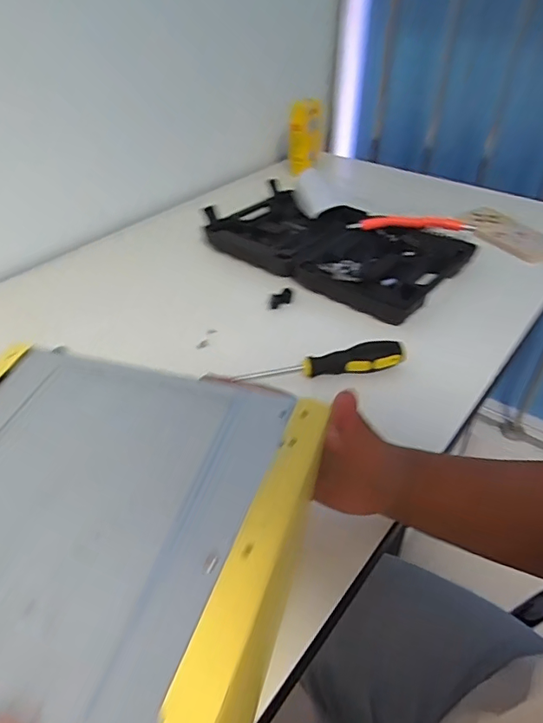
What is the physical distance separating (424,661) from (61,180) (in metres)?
1.344

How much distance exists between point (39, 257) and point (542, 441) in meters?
1.493

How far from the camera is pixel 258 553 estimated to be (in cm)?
19.8

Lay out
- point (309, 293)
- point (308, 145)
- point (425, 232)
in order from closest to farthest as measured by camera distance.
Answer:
point (309, 293) → point (425, 232) → point (308, 145)

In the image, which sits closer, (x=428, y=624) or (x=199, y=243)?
(x=428, y=624)

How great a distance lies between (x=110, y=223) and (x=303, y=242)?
0.873 m

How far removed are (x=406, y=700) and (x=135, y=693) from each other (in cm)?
39.8

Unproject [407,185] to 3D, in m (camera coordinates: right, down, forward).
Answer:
(0.278, -0.359, 1.008)

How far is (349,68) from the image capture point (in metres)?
1.466

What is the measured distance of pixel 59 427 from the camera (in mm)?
238

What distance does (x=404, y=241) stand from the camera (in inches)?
28.59

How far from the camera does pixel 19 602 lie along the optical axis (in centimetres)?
18.3

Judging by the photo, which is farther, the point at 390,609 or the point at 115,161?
the point at 115,161

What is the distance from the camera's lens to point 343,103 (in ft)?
5.440

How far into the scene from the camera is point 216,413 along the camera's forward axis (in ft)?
0.825

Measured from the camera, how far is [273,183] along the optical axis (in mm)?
869

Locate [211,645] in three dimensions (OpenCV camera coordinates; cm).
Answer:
(-2.1, 10.1, 17.5)

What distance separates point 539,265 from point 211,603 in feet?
2.390

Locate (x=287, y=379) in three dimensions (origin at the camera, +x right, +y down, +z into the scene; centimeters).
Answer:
(1.7, 1.9, 52.1)

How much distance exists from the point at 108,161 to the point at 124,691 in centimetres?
136.8

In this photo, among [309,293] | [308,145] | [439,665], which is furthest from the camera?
[308,145]

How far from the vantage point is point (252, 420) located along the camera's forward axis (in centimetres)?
24.8

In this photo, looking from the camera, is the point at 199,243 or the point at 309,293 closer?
the point at 309,293
